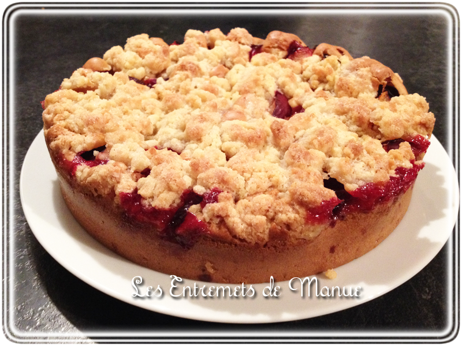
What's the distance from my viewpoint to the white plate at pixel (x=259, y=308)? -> Looking through the camera, the white plate at pixel (x=259, y=308) is about 409 mm away.
